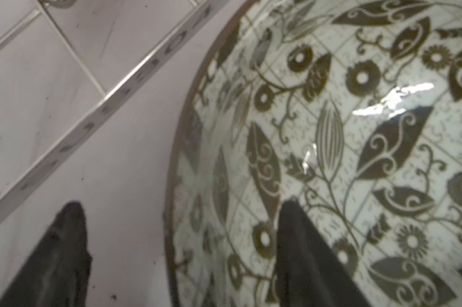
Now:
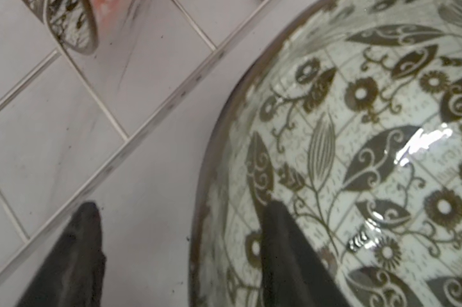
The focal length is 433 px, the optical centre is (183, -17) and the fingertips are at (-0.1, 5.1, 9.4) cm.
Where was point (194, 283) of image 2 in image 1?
[169, 248]
